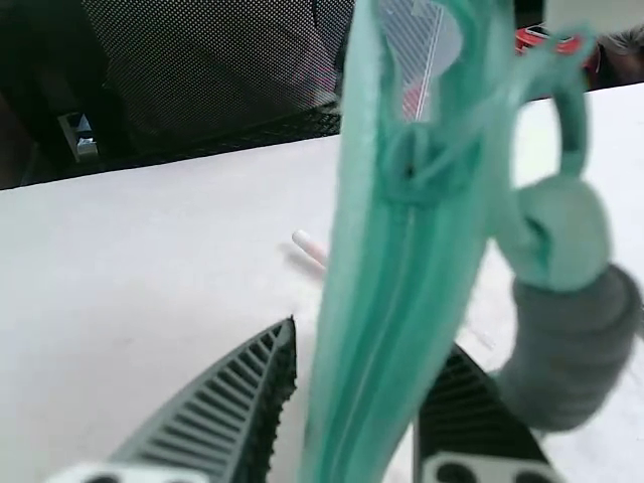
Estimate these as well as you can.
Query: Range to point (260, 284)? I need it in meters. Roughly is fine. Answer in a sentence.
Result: The camera is separated from point (260, 284) by 0.31 meters.
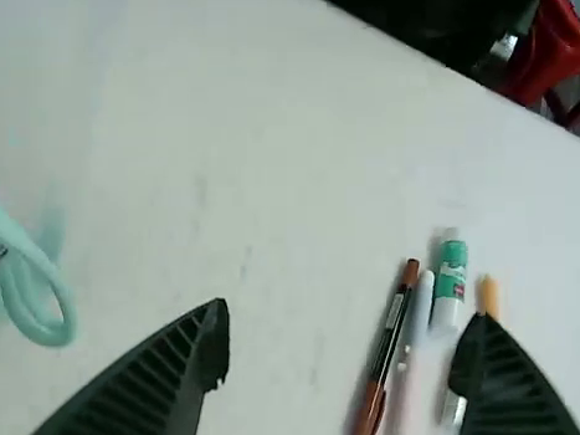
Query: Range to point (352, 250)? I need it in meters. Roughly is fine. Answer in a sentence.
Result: The camera is separated from point (352, 250) by 0.40 meters.
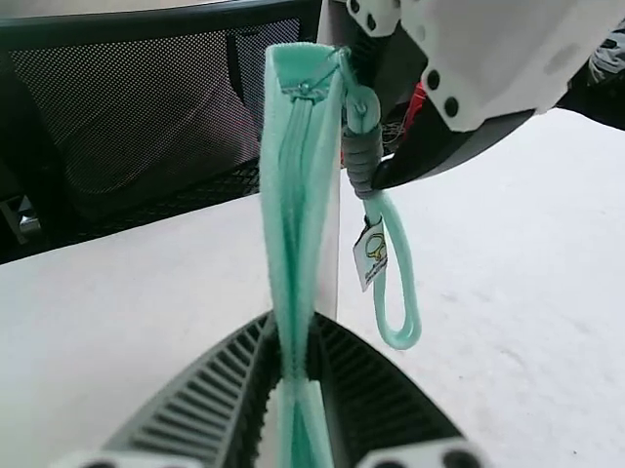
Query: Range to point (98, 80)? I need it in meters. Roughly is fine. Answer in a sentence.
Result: The camera is separated from point (98, 80) by 0.55 meters.
